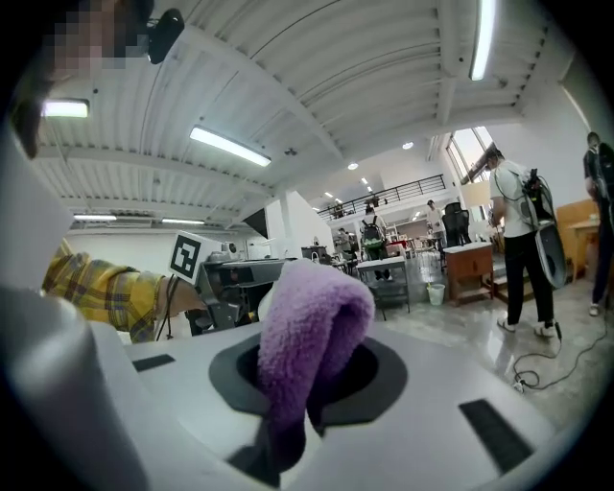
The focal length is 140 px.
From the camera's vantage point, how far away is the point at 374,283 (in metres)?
2.347

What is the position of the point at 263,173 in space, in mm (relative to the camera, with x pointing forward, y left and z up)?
(2834, 995, 1563)

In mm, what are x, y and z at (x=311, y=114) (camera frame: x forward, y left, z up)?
(1595, -20, 1817)

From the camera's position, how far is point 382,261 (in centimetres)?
212.4

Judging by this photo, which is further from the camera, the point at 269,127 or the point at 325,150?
the point at 325,150

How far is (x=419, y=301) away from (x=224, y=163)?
13.459 feet

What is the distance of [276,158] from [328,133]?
1.053 meters

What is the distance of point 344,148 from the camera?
2433mm

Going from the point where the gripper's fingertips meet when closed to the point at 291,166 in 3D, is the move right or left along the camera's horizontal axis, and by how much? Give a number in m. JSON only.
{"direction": "left", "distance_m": 0.383}

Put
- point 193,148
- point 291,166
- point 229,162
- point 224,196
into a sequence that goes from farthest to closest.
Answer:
point 224,196, point 291,166, point 229,162, point 193,148

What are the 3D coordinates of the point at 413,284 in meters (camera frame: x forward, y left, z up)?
(1.988, -1.664, -0.614)

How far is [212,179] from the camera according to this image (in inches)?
91.63

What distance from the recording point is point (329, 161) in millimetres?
2649

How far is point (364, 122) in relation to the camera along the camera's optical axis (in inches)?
70.72

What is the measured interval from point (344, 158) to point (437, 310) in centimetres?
293.8

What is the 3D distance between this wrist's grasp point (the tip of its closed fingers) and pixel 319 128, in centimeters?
245.4

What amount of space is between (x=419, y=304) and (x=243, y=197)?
14.950ft

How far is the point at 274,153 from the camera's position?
232.1 centimetres

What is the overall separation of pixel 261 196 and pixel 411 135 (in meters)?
3.619

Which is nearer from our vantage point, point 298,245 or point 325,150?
point 325,150

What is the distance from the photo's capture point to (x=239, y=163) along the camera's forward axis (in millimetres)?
2335

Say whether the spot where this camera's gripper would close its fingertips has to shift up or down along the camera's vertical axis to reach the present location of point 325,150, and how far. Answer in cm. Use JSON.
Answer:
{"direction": "up", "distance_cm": 186.9}

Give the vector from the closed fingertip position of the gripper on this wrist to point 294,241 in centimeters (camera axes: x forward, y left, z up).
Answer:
(313.3, 34.8, 16.0)

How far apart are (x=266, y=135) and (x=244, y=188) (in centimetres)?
138.3

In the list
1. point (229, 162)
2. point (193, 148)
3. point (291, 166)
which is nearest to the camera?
point (193, 148)

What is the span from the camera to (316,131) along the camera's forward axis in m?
1.757

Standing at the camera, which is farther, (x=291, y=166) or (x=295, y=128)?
(x=291, y=166)
